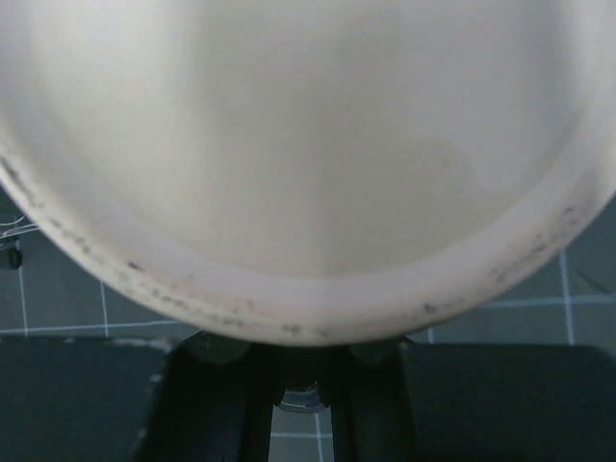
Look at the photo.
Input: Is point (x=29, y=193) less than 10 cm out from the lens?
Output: Yes.
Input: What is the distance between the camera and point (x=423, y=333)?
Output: 31.2 cm.
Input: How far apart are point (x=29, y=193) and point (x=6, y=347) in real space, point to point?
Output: 4.5 cm.
